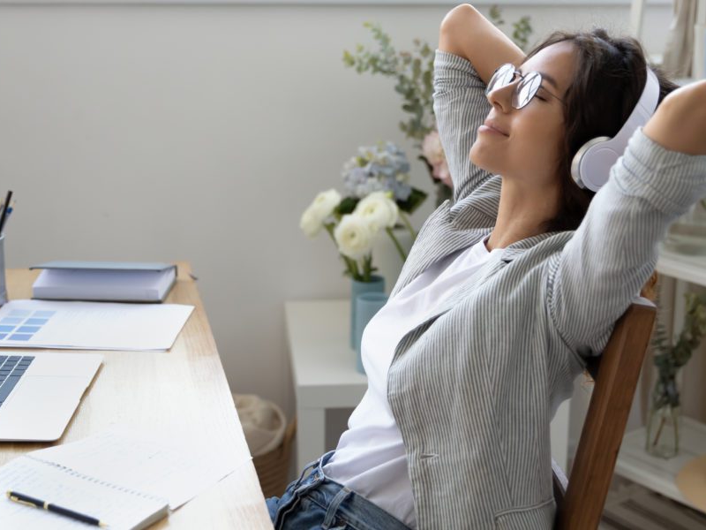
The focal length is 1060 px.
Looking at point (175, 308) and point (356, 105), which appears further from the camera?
point (356, 105)

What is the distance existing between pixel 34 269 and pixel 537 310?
3.46 ft

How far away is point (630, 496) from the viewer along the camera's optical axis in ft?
8.52

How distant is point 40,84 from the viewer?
2.26m

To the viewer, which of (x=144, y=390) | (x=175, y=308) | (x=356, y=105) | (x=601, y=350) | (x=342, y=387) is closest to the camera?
(x=601, y=350)

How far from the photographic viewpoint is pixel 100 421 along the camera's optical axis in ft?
4.19

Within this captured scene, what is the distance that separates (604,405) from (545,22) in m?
1.60

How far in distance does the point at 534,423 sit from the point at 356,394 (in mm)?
967

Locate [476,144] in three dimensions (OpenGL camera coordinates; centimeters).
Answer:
(14, 14, -122)

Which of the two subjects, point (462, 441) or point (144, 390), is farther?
point (144, 390)

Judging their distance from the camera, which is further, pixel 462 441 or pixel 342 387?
pixel 342 387

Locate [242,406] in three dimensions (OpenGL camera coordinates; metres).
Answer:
(-0.25, -0.32, -2.37)

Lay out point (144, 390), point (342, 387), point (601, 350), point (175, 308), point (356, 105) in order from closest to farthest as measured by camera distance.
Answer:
1. point (601, 350)
2. point (144, 390)
3. point (175, 308)
4. point (342, 387)
5. point (356, 105)

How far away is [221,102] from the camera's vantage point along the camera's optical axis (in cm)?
234

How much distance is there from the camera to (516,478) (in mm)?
1113

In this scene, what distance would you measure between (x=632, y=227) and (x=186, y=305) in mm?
945

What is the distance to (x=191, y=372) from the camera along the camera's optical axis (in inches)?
56.8

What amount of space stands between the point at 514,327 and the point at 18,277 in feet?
3.49

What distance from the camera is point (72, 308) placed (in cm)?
169

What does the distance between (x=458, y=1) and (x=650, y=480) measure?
3.68 feet

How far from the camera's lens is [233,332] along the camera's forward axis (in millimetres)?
2487

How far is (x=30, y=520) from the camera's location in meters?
1.02

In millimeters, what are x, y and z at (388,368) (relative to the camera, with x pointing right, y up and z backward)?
(41, -120, -1226)
